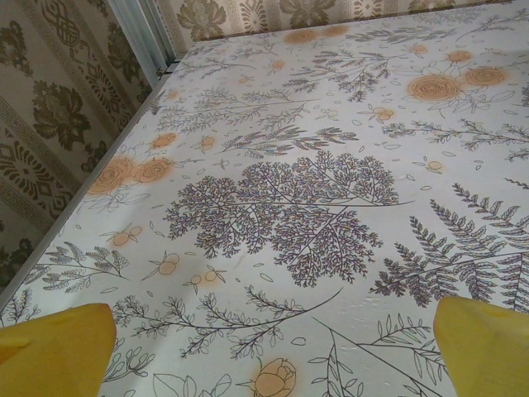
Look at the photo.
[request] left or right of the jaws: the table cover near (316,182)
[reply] The answer is right.
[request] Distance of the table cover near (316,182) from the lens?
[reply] Its depth is about 220 mm.
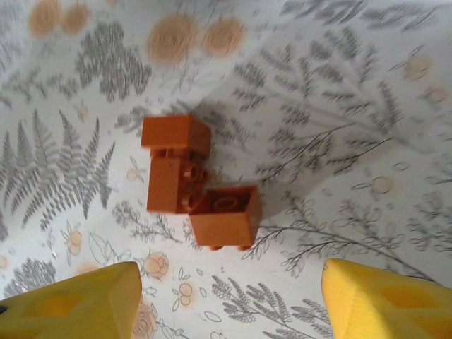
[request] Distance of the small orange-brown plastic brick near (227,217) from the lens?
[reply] Its depth is about 135 mm.
